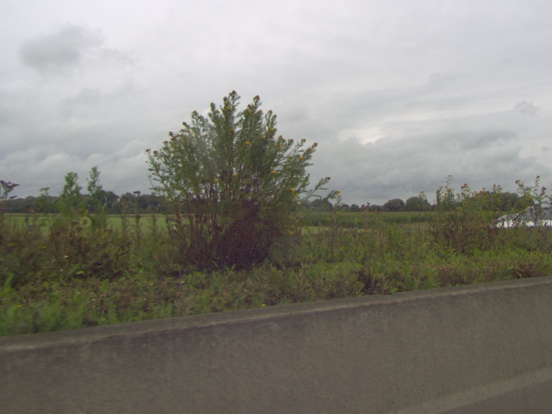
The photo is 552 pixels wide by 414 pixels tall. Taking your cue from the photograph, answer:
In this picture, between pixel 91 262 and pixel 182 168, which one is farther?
pixel 182 168

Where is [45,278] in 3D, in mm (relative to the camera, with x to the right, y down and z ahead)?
(-1668, 498, 3318)

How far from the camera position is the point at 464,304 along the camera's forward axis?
3.17 m

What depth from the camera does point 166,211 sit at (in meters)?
4.62

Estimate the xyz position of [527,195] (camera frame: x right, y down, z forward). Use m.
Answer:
(3.69, -0.17, 6.91)

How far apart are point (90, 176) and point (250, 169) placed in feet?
4.45

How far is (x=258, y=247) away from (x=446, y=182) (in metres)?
3.46

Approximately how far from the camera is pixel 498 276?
3.91 meters

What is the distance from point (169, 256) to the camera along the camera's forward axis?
14.7 ft

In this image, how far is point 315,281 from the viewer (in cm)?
331

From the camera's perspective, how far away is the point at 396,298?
2.79 metres

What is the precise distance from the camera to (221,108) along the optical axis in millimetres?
4158

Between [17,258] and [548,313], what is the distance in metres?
3.98

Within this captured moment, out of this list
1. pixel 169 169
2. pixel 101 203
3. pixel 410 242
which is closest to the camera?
pixel 101 203

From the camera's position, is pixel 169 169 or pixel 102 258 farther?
pixel 169 169

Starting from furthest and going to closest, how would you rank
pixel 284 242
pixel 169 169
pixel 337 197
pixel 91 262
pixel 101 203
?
1. pixel 337 197
2. pixel 284 242
3. pixel 169 169
4. pixel 91 262
5. pixel 101 203

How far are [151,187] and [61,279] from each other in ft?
4.56

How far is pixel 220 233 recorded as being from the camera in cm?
434

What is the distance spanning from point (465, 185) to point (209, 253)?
13.2 feet

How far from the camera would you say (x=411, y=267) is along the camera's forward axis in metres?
4.50

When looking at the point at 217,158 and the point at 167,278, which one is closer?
the point at 167,278

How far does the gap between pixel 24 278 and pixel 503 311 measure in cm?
340

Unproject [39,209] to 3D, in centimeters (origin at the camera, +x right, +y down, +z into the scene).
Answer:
(-207, 2, 401)
